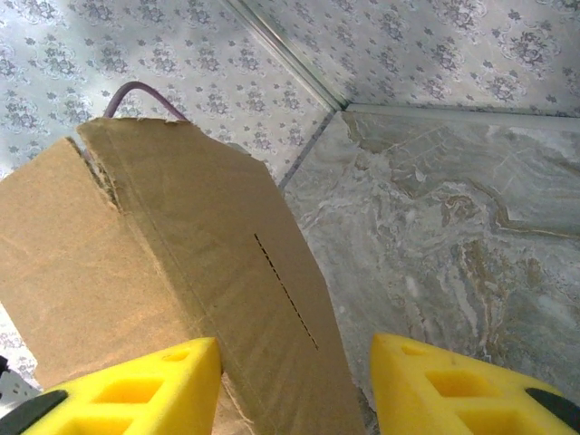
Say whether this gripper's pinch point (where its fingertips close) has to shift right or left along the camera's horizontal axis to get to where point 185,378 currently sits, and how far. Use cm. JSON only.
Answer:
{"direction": "left", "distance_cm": 2.2}

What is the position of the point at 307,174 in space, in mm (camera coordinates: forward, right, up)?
(783, 36, 96)

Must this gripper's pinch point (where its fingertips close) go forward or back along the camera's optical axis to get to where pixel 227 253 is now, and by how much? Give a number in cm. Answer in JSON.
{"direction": "forward", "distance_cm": 3.9}

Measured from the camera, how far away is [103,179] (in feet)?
0.326

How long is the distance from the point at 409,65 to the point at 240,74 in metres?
0.359

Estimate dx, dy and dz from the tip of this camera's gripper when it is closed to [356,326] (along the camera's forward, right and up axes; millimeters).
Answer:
(396, 89, -115)

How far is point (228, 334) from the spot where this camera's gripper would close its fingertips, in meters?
0.024

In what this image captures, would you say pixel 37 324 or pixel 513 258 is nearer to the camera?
pixel 37 324

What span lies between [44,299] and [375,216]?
0.502m

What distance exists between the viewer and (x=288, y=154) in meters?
0.857

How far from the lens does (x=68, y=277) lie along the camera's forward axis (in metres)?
0.113

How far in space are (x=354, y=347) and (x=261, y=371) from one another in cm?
39.6

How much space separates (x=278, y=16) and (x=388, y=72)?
24.6 cm

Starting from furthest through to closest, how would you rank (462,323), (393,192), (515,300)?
(393,192) > (462,323) > (515,300)

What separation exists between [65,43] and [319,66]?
48.1cm

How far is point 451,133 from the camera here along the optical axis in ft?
1.775

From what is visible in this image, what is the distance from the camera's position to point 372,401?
42.0 cm

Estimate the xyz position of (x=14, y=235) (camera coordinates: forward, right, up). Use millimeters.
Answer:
(118, -93, -6)

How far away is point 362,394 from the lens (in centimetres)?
43.3

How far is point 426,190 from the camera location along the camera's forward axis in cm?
52.1

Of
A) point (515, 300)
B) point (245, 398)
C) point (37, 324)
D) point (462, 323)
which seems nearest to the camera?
point (245, 398)

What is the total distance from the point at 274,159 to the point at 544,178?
0.559 meters

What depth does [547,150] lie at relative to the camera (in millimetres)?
419

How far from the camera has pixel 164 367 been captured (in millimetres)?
73

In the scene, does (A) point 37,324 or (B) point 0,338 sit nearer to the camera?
(A) point 37,324

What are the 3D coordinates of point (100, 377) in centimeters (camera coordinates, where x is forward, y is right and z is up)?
(7.0, -3.8, -3.2)
